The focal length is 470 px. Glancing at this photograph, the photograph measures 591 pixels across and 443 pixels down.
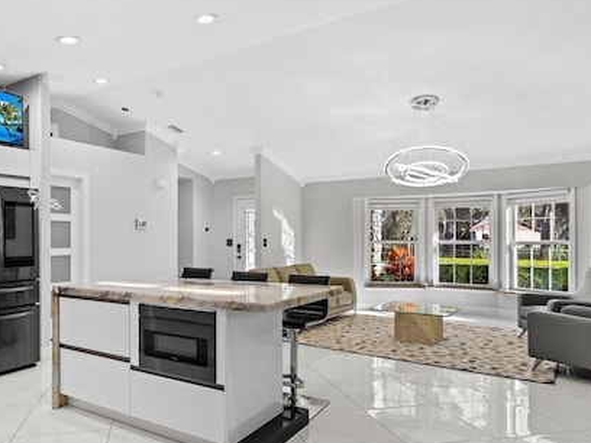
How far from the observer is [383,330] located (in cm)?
620

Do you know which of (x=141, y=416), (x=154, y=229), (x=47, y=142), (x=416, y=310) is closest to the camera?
(x=141, y=416)

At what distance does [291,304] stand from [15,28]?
2793 mm

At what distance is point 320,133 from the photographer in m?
6.68

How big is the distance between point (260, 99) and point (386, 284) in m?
4.29

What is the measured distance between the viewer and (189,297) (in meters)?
2.49

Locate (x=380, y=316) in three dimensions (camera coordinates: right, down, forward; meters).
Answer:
(1.26, 1.46, 7.41)

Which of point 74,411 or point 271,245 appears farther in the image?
point 271,245

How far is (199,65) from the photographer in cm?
494

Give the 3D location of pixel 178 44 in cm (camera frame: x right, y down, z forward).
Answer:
(-96, -144, 377)

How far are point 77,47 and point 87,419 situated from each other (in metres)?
2.86

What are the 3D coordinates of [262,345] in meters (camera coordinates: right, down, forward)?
(-0.20, 0.73, 2.74)

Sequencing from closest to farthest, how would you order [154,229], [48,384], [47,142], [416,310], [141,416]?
[141,416], [48,384], [47,142], [416,310], [154,229]

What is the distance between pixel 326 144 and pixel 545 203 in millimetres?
3373

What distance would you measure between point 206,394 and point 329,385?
1669 mm

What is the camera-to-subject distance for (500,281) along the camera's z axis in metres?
7.86

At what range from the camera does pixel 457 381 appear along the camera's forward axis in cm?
418

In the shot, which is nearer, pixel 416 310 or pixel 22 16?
pixel 22 16

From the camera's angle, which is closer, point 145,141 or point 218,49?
point 218,49

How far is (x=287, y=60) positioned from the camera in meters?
4.79

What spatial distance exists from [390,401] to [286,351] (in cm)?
166

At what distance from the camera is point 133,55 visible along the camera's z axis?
3.97 metres

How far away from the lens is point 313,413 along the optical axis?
10.6 feet
